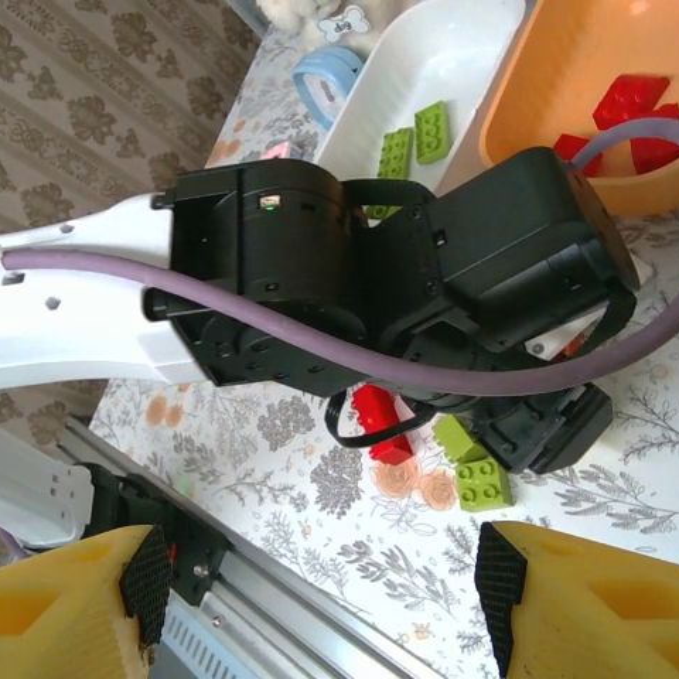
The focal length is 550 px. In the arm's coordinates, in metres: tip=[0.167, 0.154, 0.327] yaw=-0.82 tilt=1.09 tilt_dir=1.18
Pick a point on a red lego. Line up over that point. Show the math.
Red lego: at (374, 403)
Going straight down, the gripper lands at: (662, 606)
Error right in the image ≈ -0.162 m
Error up in the image ≈ 0.155 m
Image right, in the arm's axes = (cos(yaw), sin(yaw)) = (cos(-0.82), sin(-0.82)) = (0.682, -0.731)
Image up, in the arm's axes = (-sin(yaw), cos(yaw)) = (0.731, 0.682)
Move = error right × image right + error up × image up = -0.162 × (0.682, -0.731) + 0.155 × (0.731, 0.682) = (0.003, 0.224) m
Goal = tip + move = (0.167, 0.154) + (0.003, 0.224) = (0.170, 0.378) m
Length of the move = √(0.003² + 0.224²) = 0.224 m
Already lined up (within 0.02 m)? 0.224 ≥ 0.02, so no
